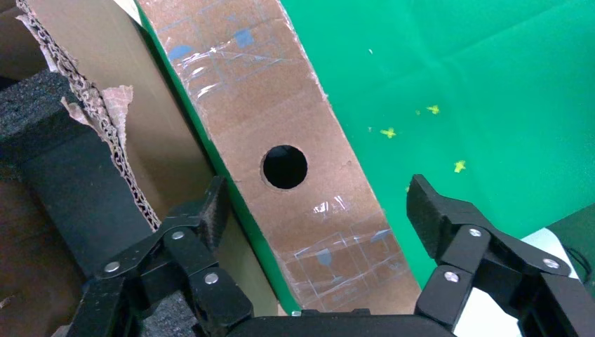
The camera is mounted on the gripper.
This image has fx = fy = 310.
Between point [544, 75] and point [568, 291], which is further from where the shot was taken?
point [544, 75]
How far from the camera would you say point [518, 277] is, in millimetres? A rough figure will do. Number only.
98
Estimate how far from the lens point [531, 56] is. Answer in millimetres. A rough figure will do. Number only.
408
Estimate the distance between the camera and point [29, 203]. Answer in millimetres. A rough figure will do. Number only.
384
